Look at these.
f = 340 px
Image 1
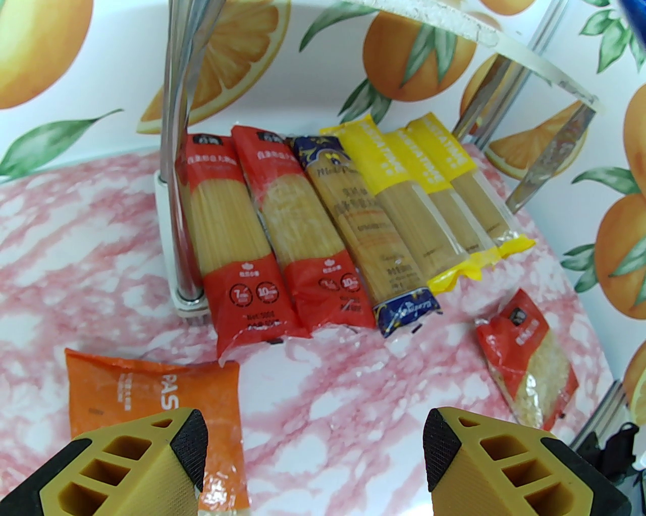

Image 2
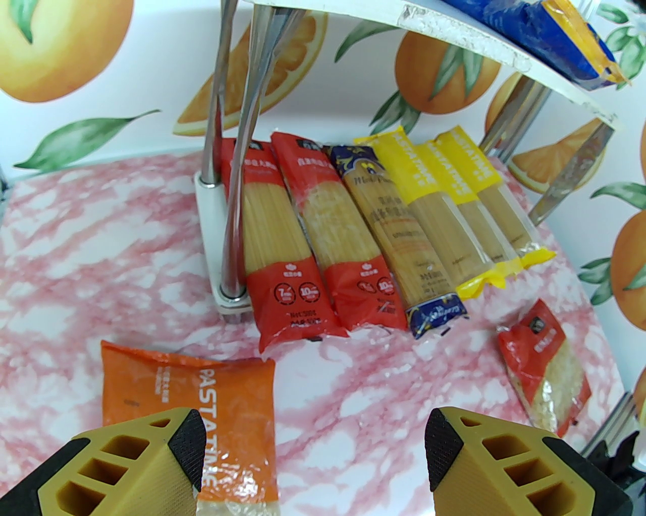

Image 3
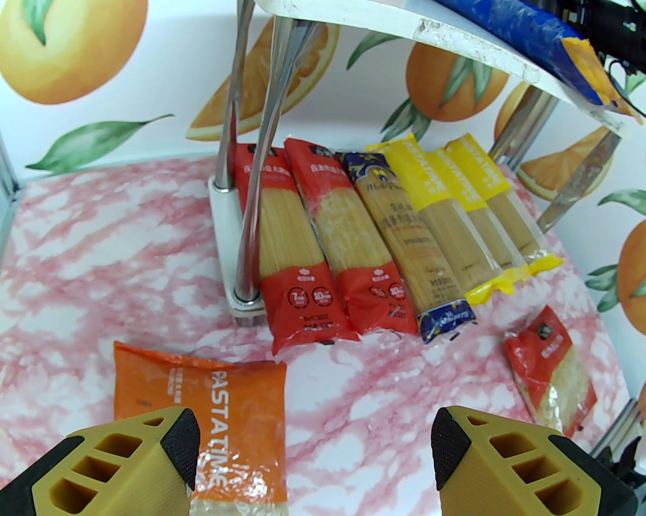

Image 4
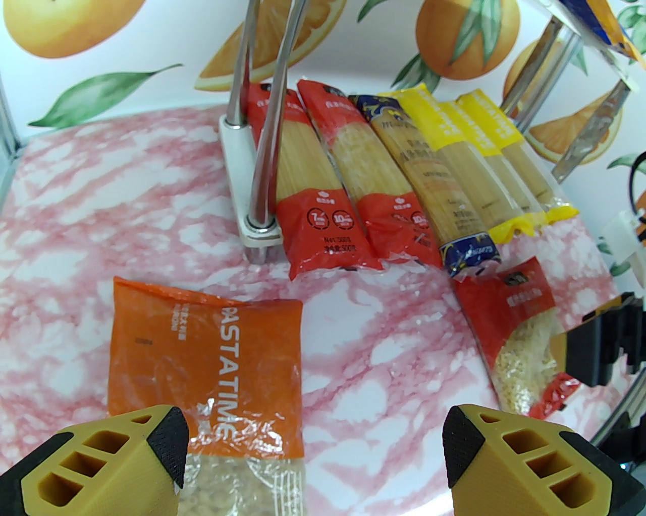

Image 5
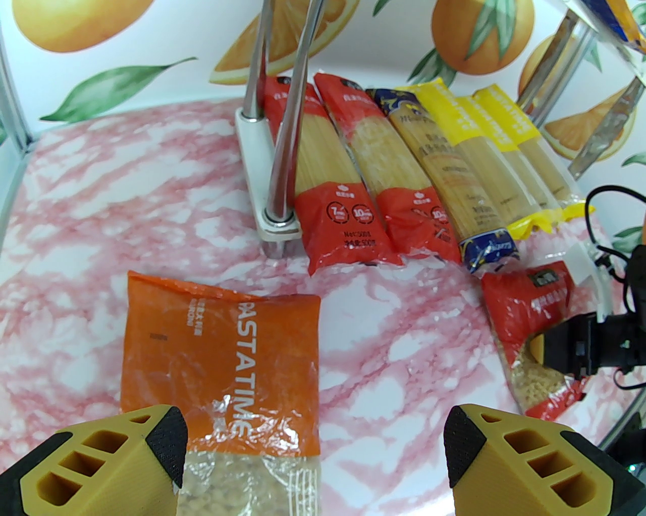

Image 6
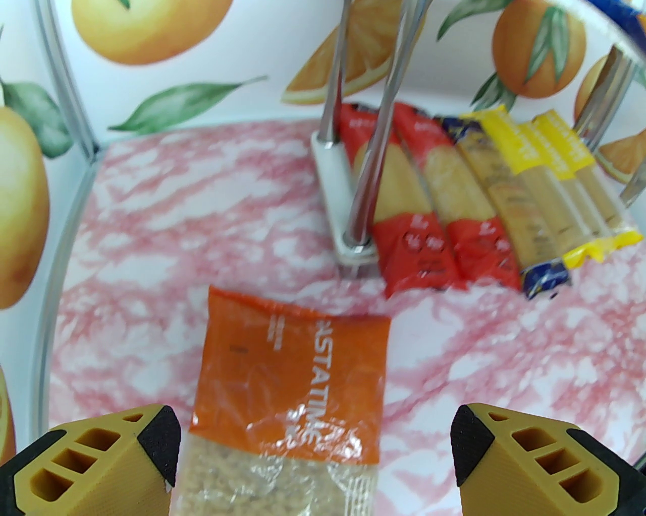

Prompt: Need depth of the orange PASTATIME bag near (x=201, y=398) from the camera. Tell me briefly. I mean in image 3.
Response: Maybe 11.2 inches.

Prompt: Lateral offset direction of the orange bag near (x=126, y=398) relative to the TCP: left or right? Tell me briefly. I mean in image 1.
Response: Left, as far as I can tell.

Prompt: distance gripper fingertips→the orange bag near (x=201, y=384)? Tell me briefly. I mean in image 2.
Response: About 9.2 inches from the orange bag near (x=201, y=384).

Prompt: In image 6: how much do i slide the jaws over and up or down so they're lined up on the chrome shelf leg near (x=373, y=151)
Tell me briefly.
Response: I'd say 2.1 inches to the right and 1.8 inches up.

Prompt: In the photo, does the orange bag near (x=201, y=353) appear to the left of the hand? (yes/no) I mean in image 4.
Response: yes

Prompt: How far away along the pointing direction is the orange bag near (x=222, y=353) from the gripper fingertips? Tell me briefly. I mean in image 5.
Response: 5.4 inches or so.

